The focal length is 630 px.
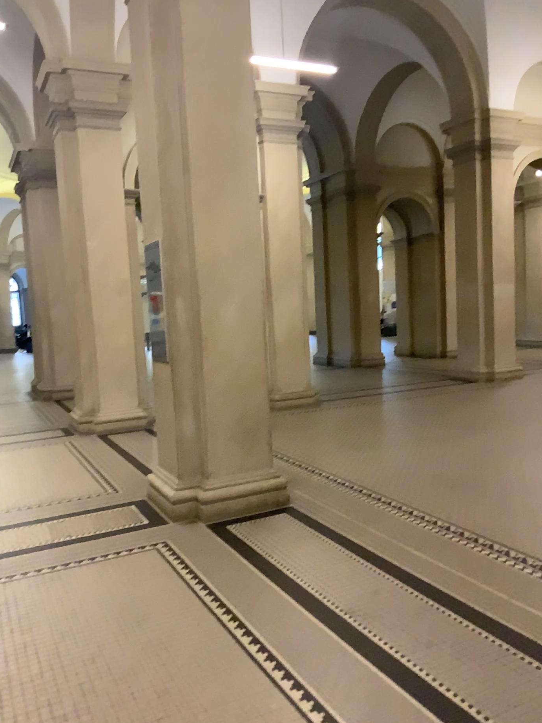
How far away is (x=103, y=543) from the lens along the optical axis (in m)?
4.11

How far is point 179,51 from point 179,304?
1.77m

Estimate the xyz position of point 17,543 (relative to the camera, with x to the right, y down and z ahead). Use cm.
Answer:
(-168, 121, 415)

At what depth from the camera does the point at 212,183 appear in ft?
14.8

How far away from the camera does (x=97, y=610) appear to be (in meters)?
3.20

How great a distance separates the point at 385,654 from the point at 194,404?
2.49 metres

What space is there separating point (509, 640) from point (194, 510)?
7.96 feet

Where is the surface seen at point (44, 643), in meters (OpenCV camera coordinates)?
(-1.05, 1.31, 2.91)

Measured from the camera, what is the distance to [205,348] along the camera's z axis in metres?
4.65

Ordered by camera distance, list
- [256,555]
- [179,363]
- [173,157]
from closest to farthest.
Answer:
[256,555] < [173,157] < [179,363]

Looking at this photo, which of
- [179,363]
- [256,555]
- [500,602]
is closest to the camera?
[500,602]

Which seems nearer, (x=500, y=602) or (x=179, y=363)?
(x=500, y=602)

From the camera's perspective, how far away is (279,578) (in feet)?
11.5

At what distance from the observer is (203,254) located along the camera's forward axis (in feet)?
15.0

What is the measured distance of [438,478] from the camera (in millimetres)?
4968

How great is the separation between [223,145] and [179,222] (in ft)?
2.11

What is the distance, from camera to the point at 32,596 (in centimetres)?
341

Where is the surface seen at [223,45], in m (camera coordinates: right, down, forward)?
(-0.34, -2.27, 4.48)

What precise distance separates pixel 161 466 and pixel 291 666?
2.49m

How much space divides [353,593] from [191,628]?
0.86 meters

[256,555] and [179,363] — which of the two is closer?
[256,555]

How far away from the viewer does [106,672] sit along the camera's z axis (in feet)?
8.69

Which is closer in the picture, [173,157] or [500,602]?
[500,602]
